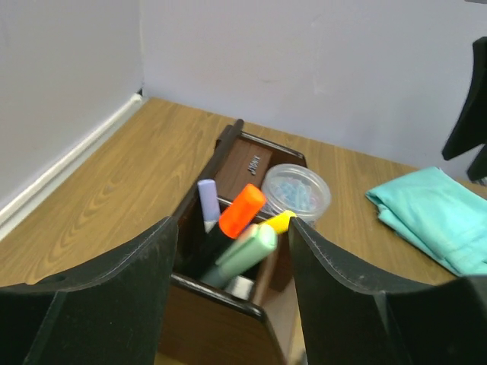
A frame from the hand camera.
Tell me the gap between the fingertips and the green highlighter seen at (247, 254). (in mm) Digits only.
55
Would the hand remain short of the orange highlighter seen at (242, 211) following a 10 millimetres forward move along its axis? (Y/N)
Y
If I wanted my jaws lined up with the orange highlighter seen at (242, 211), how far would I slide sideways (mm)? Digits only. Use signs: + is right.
+4
